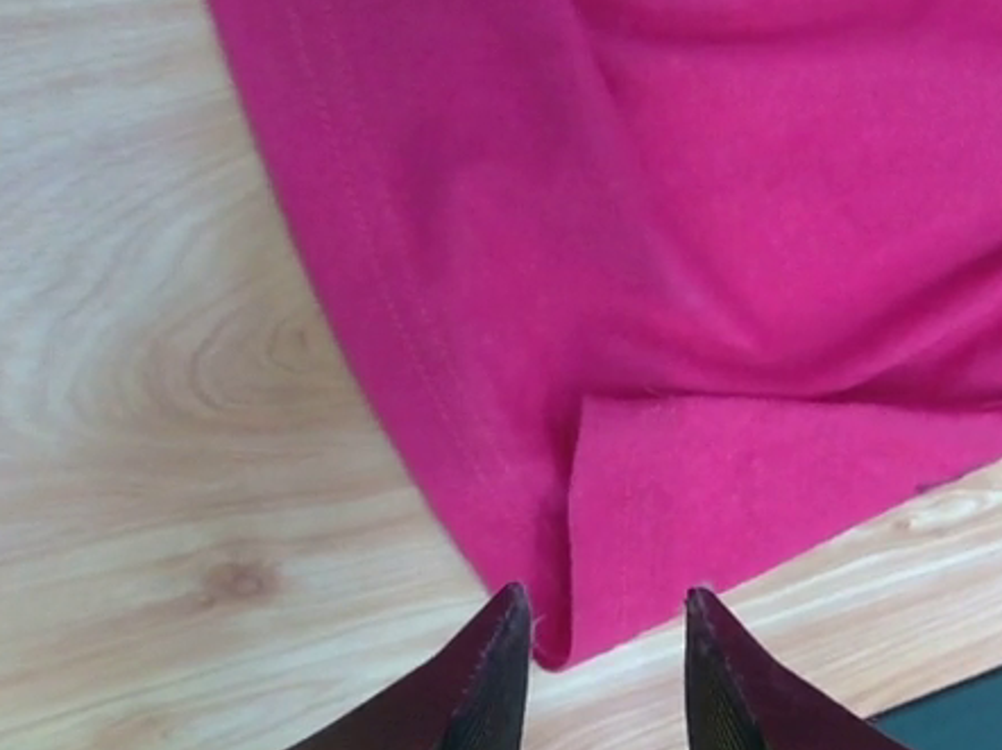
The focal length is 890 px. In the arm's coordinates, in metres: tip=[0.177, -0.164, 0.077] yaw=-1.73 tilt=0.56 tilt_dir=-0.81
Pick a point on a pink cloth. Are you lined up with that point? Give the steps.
Pink cloth: pixel (710, 245)
Where the gripper would land: (502, 463)
Offset right in the picture: about 0.051 m
Offset up in the picture: about 0.048 m
Picture right, in the arm's axes = (cos(yaw), sin(yaw)) = (cos(-1.73), sin(-1.73)) = (-0.159, -0.987)
Picture up, in the arm's axes = (-sin(yaw), cos(yaw)) = (0.987, -0.159)
Move = offset right * picture right + offset up * picture up = 0.051 * (-0.159, -0.987) + 0.048 * (0.987, -0.159) = (0.039, -0.058) m
Target = tip + move = (0.177, -0.164) + (0.039, -0.058) = (0.216, -0.222) m
Distance to move = sqrt(0.039^2 + (-0.058)^2) = 0.070 m
Lined up (within 0.02 m)? 0.070 >= 0.02, so no
